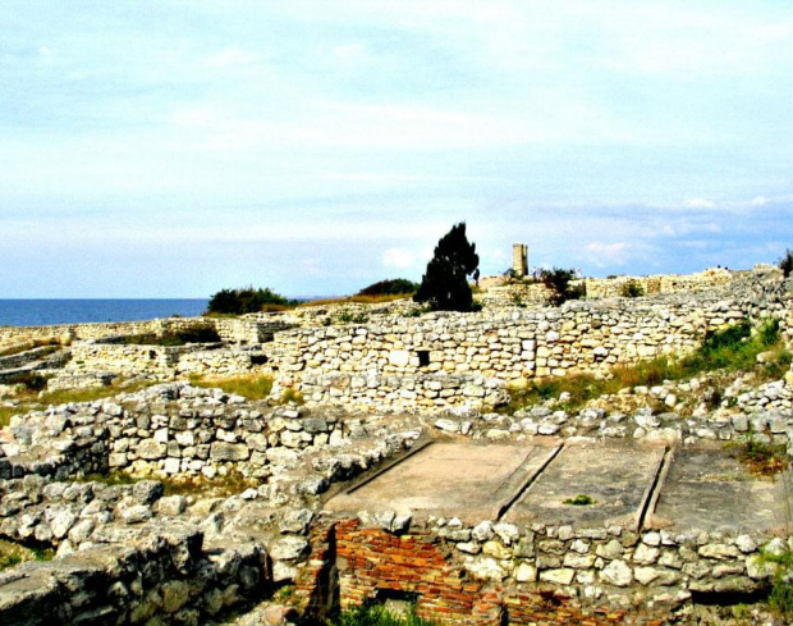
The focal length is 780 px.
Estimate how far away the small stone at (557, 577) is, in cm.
571.5
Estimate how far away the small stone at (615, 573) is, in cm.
558.2
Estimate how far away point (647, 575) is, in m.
5.527
